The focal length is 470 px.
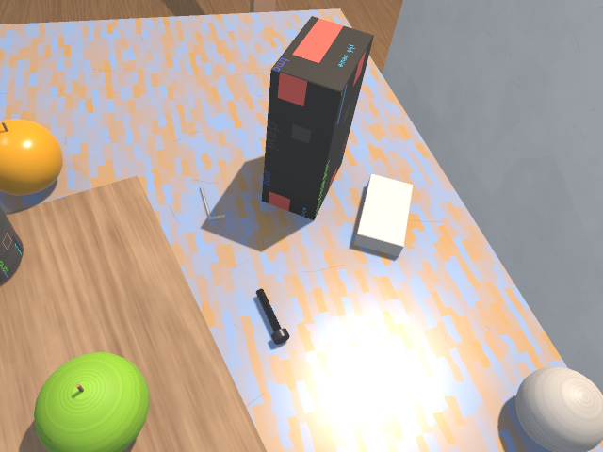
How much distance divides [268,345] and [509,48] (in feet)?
1.61

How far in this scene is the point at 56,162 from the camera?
1.557 feet

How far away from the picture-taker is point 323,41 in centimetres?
42.4

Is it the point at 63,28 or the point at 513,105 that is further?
the point at 63,28

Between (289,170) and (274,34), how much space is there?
0.36 meters

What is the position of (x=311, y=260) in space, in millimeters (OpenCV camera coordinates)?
(10, 35, 485)

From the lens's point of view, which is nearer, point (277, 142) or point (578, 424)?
point (578, 424)

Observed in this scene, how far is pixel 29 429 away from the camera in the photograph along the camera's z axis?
361 mm

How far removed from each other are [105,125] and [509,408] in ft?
1.73

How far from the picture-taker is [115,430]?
1.038ft

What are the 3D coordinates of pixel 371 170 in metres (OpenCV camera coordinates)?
(0.085, -0.067, 0.574)

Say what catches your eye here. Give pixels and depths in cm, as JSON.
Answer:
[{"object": "ball", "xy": [561, 410], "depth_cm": 35.6}, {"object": "bolt", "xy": [278, 330], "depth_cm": 41.7}, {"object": "box", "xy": [384, 216], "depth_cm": 50.6}]

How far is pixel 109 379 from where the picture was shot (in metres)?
0.33

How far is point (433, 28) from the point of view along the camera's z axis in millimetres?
766

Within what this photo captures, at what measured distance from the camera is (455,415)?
1.328 ft

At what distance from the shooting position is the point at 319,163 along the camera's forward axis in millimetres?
449

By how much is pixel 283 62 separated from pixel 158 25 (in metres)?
0.41

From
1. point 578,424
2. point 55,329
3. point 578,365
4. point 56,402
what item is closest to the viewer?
point 56,402
